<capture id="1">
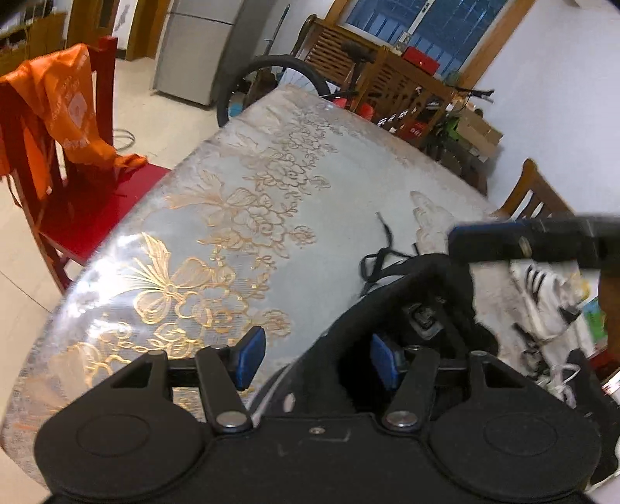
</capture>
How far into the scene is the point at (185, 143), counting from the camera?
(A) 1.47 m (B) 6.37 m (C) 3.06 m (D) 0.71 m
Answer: A
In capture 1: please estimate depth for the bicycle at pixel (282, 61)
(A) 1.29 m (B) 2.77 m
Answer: A
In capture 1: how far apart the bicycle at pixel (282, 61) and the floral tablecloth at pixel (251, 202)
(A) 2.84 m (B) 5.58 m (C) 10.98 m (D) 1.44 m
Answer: D
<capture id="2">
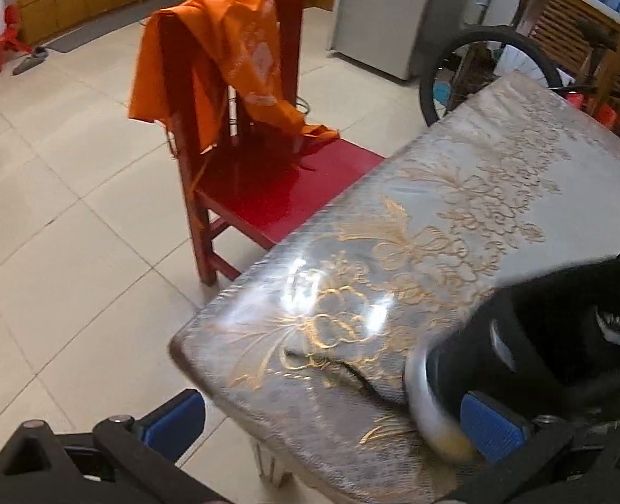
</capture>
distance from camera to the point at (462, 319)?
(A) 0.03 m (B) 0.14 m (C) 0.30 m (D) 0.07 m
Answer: C
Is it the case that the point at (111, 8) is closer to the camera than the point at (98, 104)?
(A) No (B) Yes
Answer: A
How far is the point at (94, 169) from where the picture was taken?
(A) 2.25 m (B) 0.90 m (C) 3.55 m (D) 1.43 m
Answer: D
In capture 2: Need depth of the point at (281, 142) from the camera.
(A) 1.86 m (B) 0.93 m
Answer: B
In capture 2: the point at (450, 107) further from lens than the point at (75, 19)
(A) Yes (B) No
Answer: B
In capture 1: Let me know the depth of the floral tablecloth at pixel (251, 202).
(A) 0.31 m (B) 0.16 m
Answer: A
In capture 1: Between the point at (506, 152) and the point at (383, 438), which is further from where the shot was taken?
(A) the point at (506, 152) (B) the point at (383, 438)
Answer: A
